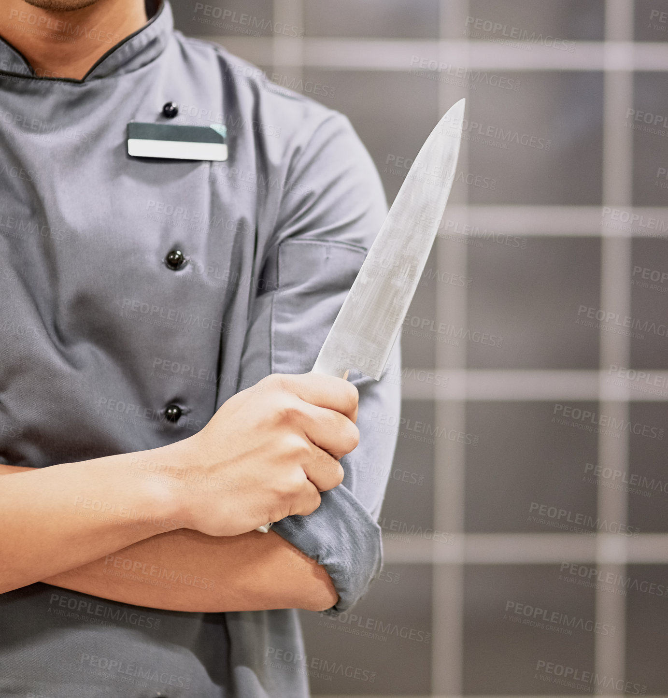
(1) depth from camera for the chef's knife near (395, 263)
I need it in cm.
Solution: 61.6 cm
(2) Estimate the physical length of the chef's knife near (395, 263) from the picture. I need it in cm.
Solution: 32.8 cm
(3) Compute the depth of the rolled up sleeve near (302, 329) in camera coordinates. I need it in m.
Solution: 0.632 m
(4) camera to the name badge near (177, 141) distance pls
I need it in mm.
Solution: 652 mm
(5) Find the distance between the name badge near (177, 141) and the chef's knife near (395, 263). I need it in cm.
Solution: 18.5 cm
